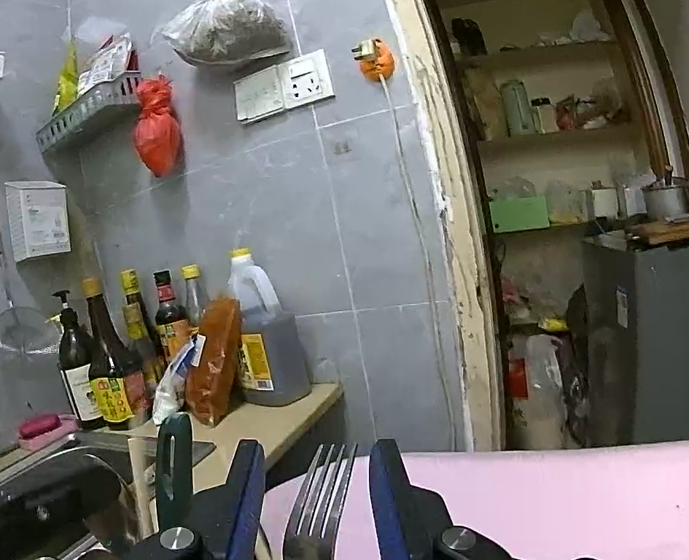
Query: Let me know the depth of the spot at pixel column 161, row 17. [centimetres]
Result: Approx. 75.8 centimetres.
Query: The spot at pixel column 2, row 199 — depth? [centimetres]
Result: Approx. 69.6 centimetres.
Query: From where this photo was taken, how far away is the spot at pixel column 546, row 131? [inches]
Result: Approx. 66.5 inches.
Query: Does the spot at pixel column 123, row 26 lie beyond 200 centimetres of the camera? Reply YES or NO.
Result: NO.
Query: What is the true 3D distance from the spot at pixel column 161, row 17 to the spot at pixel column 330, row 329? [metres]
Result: Approx. 0.725 metres.
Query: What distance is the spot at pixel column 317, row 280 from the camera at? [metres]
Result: Approx. 0.734 metres.
